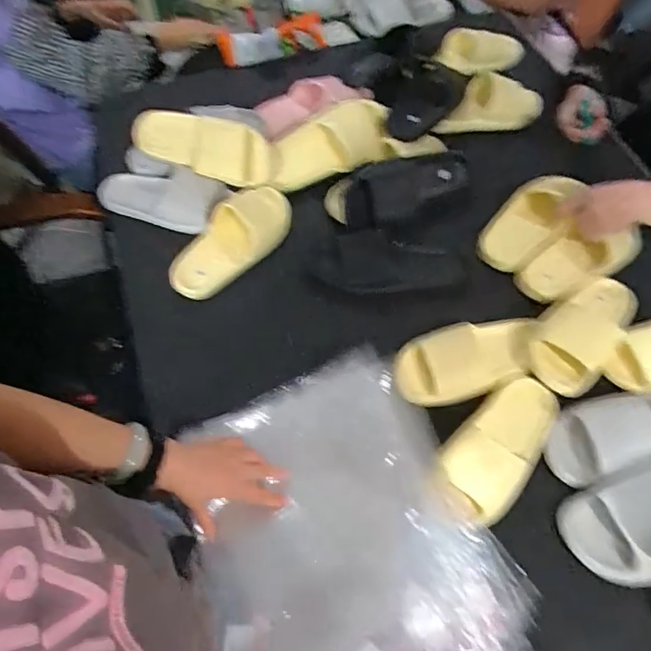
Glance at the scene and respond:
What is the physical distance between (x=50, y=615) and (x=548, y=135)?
110.5cm

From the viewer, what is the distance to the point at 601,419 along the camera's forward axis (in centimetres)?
68.0

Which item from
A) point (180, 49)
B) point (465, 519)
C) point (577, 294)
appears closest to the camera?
point (465, 519)

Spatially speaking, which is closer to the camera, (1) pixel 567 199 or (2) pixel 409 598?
(2) pixel 409 598

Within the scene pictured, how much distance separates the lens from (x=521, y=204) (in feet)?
2.922

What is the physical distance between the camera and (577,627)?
584 mm

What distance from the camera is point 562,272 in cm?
81.8

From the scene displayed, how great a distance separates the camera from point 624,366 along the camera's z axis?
2.369 ft

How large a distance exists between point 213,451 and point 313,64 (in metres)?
0.950

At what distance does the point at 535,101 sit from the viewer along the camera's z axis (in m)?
1.019

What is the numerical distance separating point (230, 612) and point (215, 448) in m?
0.190

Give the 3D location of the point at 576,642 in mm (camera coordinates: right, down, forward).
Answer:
(298, 376, 578)

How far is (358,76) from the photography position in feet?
3.494

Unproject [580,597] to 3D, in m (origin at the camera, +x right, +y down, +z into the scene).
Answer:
(0.311, 0.333, 0.597)

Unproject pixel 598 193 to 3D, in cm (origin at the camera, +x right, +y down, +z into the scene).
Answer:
(42.4, -20.4, 79.1)

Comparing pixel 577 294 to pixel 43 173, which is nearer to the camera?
pixel 577 294

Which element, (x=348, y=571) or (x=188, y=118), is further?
(x=188, y=118)

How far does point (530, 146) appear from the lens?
1.031 meters

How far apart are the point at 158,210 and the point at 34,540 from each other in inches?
28.48

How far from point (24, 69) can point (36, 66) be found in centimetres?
4.0

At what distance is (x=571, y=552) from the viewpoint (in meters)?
0.622

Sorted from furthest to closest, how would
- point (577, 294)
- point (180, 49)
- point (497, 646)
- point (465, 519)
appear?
point (180, 49)
point (577, 294)
point (465, 519)
point (497, 646)

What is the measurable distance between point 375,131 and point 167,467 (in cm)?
69.7
